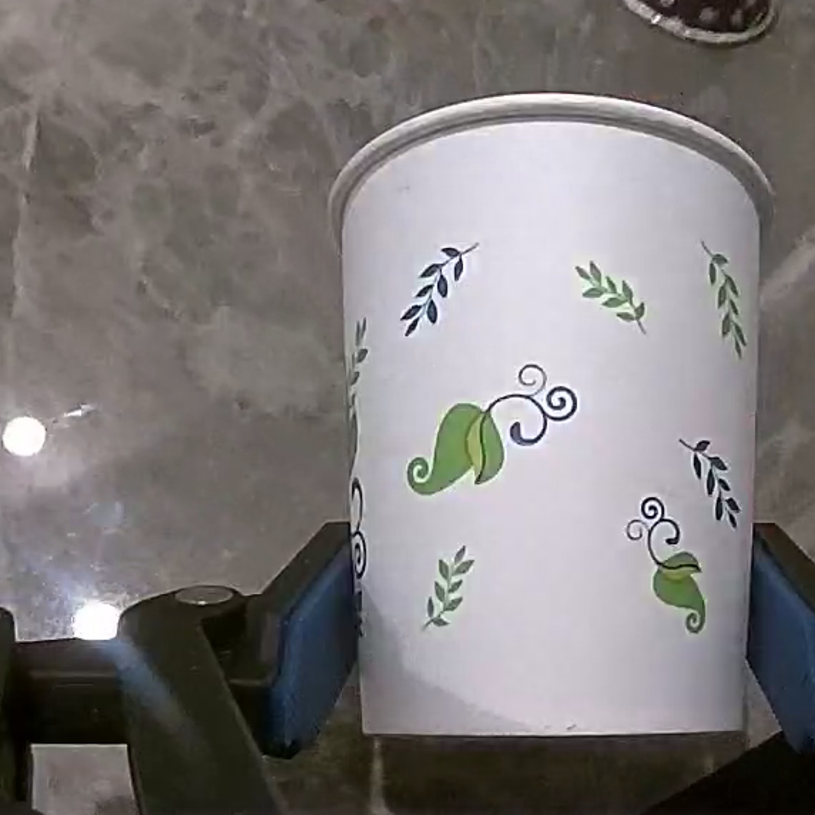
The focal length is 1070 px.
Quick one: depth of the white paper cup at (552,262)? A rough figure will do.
Approx. 13 centimeters.
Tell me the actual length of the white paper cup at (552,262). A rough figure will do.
Approx. 8 centimeters.
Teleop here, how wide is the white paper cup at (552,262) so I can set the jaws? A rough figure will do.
Approx. 5 centimeters.
